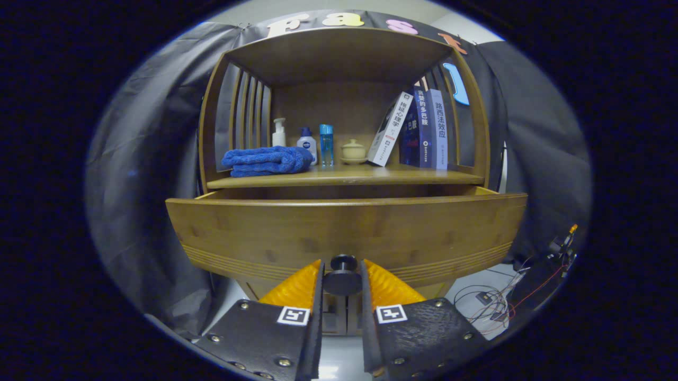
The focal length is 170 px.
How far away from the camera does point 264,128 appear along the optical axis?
50.2 centimetres

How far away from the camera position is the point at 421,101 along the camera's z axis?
36.1 centimetres

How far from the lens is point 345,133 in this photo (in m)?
0.57

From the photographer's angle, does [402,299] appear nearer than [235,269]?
Yes

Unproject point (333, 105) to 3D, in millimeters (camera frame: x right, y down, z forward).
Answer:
(-34, -382, 543)

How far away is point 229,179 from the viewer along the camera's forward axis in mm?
308

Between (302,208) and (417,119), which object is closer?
(302,208)

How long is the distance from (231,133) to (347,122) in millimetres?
392

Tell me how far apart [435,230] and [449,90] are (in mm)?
415

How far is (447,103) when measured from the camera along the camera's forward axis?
0.32m

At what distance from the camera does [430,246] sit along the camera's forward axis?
0.14 m

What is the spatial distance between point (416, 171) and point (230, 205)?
1.057 feet

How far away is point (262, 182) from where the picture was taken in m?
0.26

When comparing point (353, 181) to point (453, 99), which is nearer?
point (353, 181)

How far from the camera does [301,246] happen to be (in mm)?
143

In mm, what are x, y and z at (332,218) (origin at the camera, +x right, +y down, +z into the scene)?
(-9, 18, 136)

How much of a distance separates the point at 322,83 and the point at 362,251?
66.3 centimetres

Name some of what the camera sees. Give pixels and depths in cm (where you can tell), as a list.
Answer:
- small cream lidded pot [353,150]: 48.4 cm
- clear blue bottle [326,144]
- wooden countertop shelf [344,177]: 25.7 cm
- round dark knob [343,273]: 11.6 cm
- white pump bottle [279,133]: 50.0 cm
- folded blue towel [267,161]: 30.4 cm
